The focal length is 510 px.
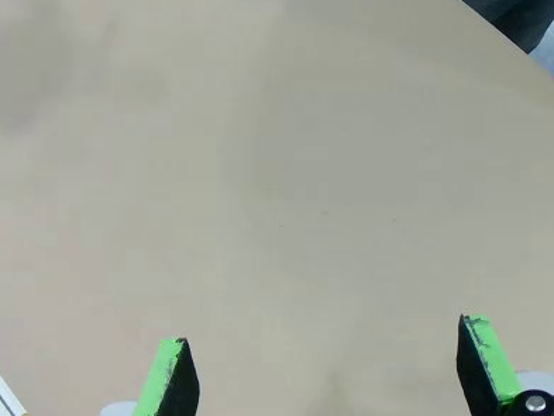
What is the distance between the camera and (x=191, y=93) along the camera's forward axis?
47.8cm

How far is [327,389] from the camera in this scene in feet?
1.35

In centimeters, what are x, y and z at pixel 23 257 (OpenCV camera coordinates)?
(-25.1, 5.1, 46.2)

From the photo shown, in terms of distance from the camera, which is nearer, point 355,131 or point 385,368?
point 385,368

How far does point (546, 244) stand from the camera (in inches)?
16.40

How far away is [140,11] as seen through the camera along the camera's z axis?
19.86 inches

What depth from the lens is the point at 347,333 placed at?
42.0 cm

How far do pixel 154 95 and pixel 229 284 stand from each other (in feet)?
0.64

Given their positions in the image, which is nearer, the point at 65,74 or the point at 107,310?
the point at 107,310

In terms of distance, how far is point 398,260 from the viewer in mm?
428

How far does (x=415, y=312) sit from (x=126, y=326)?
0.25 metres

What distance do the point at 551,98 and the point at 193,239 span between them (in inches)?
14.54

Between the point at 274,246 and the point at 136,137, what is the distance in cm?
16.9

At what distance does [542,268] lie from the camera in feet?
1.35

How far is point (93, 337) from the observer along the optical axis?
0.44 m

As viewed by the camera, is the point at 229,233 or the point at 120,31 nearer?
the point at 229,233

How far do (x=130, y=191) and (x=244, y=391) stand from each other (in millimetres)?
207

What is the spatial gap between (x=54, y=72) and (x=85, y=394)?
326 mm

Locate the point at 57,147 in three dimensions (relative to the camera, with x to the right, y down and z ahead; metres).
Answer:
(-0.223, -0.058, 0.481)

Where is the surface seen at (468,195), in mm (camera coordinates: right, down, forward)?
(170, -10, 433)

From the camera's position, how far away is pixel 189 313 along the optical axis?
0.44 metres

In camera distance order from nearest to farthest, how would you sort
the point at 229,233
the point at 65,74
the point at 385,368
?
the point at 385,368 → the point at 229,233 → the point at 65,74

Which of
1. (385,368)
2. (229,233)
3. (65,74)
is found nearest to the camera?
(385,368)
